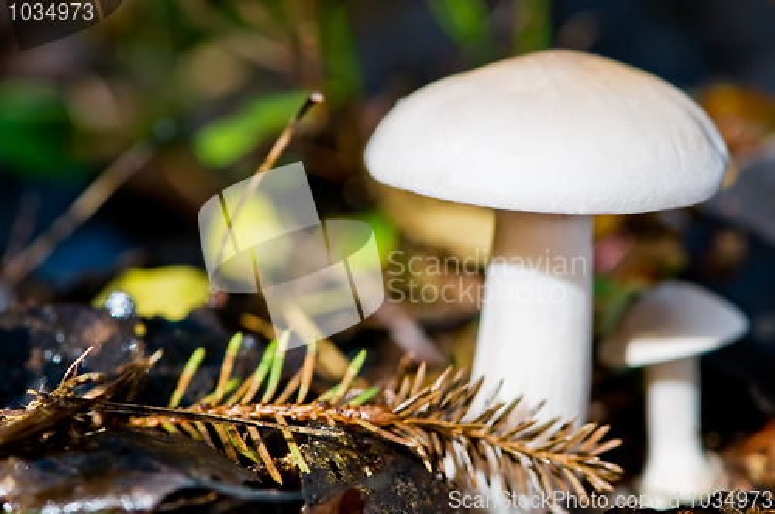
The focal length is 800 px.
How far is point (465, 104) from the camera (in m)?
0.16
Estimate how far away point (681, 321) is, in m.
0.20
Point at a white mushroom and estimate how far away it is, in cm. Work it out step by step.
Location: (547, 192)
Endpoints: (526, 403), (566, 50)
Size in the image = √((566 - 526)² + (403 - 50)²) = 355 px
True size ≈ 7.1 cm
Distance from the camera = focal length · true size / size in the image = 800 · 7.1 / 355 = 16.0 cm
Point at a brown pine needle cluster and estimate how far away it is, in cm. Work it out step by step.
Location: (396, 423)
Endpoints: (112, 404), (619, 469)
Size in the image = √((619 - 112)² + (469 - 404)²) = 511 px
True size ≈ 9.9 cm
Distance from the camera = focal length · true size / size in the image = 800 · 9.9 / 511 = 15.5 cm
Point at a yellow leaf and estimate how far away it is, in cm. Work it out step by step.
Location: (161, 290)
Endpoints: (92, 301), (208, 290)
Size in the image = √((208 - 92)² + (301 - 290)²) = 117 px
True size ≈ 3.4 cm
Distance from the camera = focal length · true size / size in the image = 800 · 3.4 / 117 = 23.2 cm
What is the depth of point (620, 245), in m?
0.29
